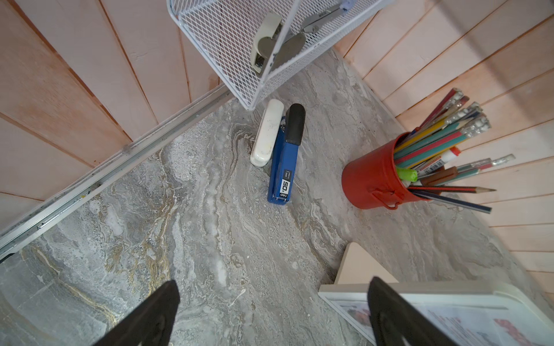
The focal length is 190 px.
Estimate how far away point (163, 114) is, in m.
0.325
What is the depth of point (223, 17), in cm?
20.5
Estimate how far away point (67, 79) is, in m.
0.195
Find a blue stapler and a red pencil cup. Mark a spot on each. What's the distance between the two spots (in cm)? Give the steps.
Blue stapler: at (291, 129), depth ≈ 29.4 cm
Red pencil cup: at (374, 188), depth ≈ 29.1 cm
Gap across the image ≈ 15.0 cm
Depth gap = 29.4 − 29.1 = 0.3 cm
Straight-line distance = √(gap across the image² + depth gap²) = √(15.0² + 0.3²) = 15.0 cm
